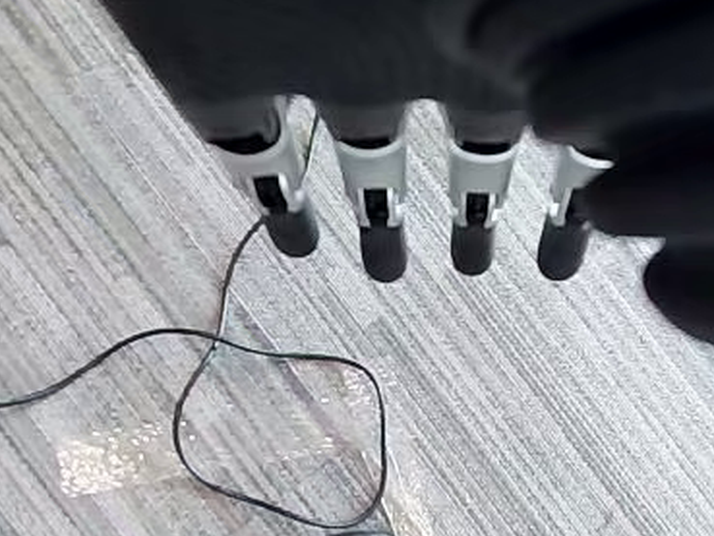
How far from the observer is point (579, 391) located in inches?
25.11

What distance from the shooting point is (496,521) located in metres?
0.593

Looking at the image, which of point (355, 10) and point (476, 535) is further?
point (476, 535)

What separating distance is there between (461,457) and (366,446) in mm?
116

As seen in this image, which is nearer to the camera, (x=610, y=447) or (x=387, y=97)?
(x=387, y=97)

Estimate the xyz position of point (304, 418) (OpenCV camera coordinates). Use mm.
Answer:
(-61, 176, 675)

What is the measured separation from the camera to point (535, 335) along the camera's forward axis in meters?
0.660

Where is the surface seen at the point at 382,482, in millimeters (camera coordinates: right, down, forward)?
(26, 241, 633)

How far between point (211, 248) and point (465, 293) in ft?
1.005

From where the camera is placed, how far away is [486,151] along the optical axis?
0.456 ft

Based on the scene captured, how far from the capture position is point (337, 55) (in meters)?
0.075

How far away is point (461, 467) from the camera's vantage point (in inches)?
24.03

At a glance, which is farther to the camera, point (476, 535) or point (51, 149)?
point (51, 149)

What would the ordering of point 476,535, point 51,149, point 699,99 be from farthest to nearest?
1. point 51,149
2. point 476,535
3. point 699,99

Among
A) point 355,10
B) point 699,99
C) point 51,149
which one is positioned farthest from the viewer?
point 51,149

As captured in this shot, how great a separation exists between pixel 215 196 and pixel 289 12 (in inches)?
27.83

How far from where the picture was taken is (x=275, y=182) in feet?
0.463

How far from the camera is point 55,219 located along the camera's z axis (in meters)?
0.744

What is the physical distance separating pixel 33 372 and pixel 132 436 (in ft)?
0.417

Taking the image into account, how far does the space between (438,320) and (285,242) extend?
0.519m

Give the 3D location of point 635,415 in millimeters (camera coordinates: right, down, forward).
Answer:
(325, 171, 629)

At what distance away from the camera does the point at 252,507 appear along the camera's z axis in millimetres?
653

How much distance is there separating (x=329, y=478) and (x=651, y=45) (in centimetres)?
66.5
